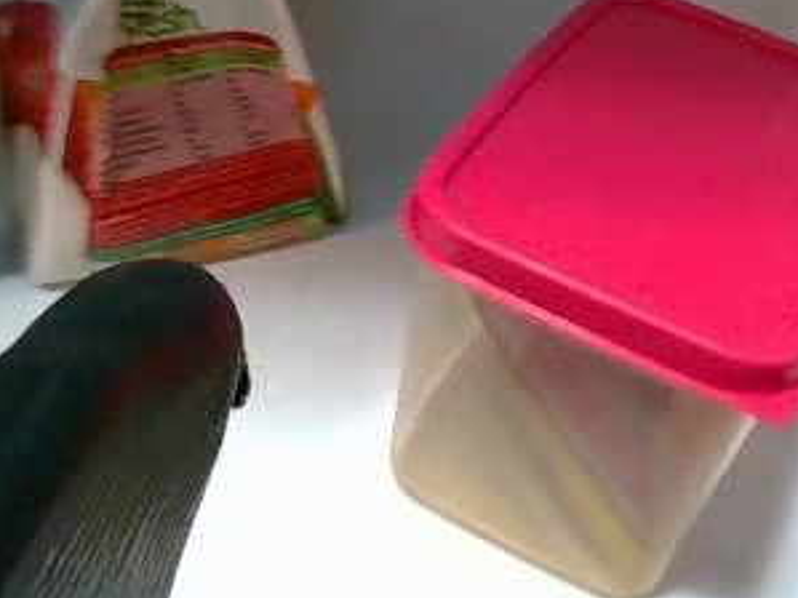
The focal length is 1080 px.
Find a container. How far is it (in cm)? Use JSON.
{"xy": [639, 228], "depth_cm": 15.4}
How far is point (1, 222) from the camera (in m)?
0.214
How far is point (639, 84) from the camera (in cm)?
18.4
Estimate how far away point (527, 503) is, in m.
0.176
